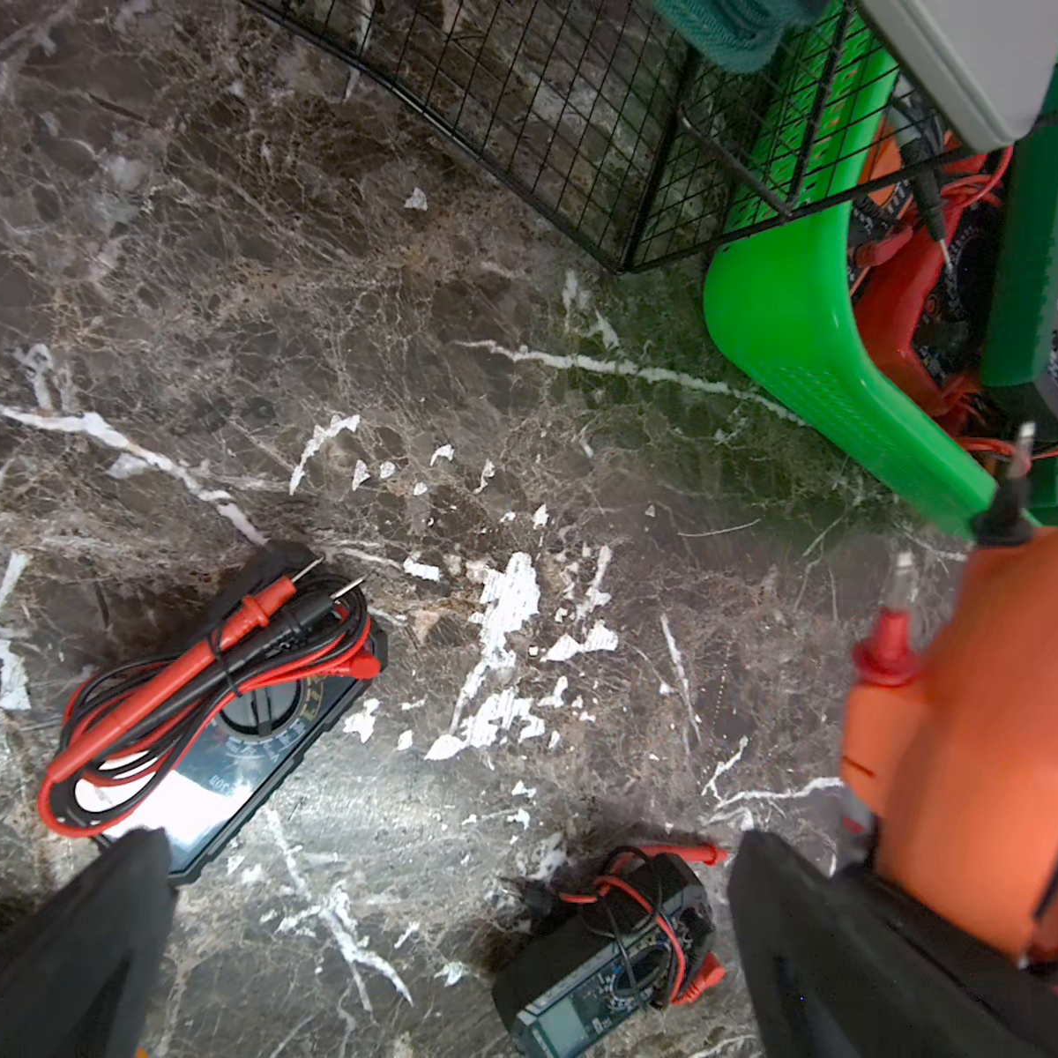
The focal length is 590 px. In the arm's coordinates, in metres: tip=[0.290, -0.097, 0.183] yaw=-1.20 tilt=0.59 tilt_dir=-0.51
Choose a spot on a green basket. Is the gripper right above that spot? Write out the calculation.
Green basket: at (778, 295)
Spot straight below the gripper: (287, 653)
Error right in the image ≈ 0.210 m
Error up in the image ≈ 0.126 m
Image right, in the arm's axes = (cos(yaw), sin(yaw)) = (cos(-1.20), sin(-1.20)) = (0.362, -0.932)
Image up, in the arm's axes = (-sin(yaw), cos(yaw)) = (0.932, 0.362)
Move = error right × image right + error up × image up = 0.210 × (0.362, -0.932) + 0.126 × (0.932, 0.362) = (0.193, -0.150) m
New position = tip + move = (0.290, -0.097) + (0.193, -0.150) = (0.483, -0.247) m
Distance to move = √(0.193² + (-0.150)²) = 0.244 m
Lined up (within 0.02 m)? 0.244 ≥ 0.02, so no
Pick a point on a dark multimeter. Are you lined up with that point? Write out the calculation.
Dark multimeter: at (1054, 328)
Spot straight below the gripper: (287, 653)
Error right in the image ≈ 0.355 m
Error up in the image ≈ 0.117 m
Image right, in the arm's axes = (cos(yaw), sin(yaw)) = (cos(-1.20), sin(-1.20)) = (0.362, -0.932)
Image up, in the arm's axes = (-sin(yaw), cos(yaw)) = (0.932, 0.362)
Move = error right × image right + error up × image up = 0.355 × (0.362, -0.932) + 0.117 × (0.932, 0.362) = (0.238, -0.289) m
New position = tip + move = (0.290, -0.097) + (0.238, -0.289) = (0.528, -0.386) m
Distance to move = √(0.238² + (-0.289)²) = 0.374 m
Lined up (within 0.02 m)? 0.374 ≥ 0.02, so no
